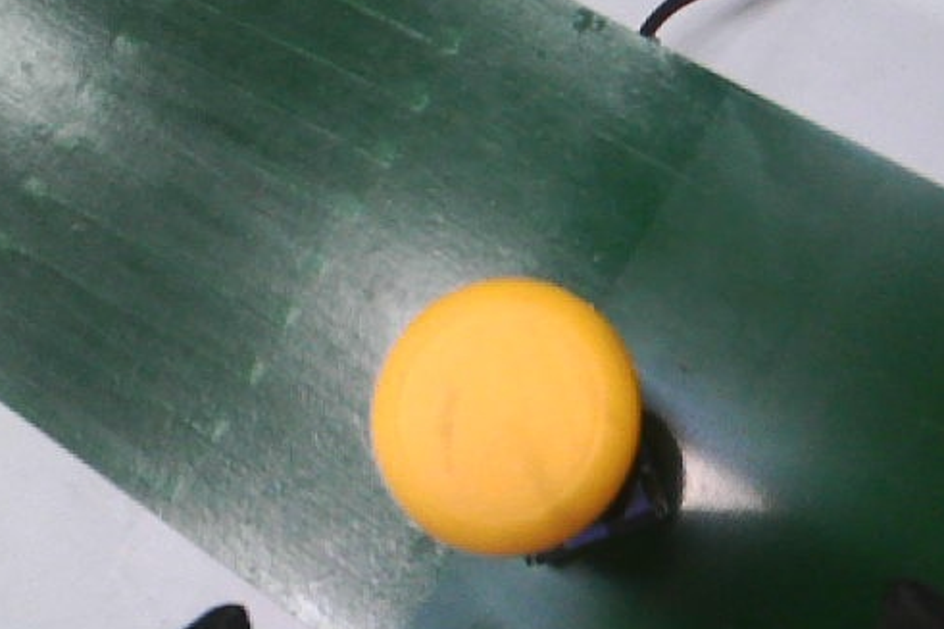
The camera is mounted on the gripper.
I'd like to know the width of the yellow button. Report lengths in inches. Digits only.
1.6

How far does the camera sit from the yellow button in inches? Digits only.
5.5

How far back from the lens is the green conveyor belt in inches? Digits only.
8.8

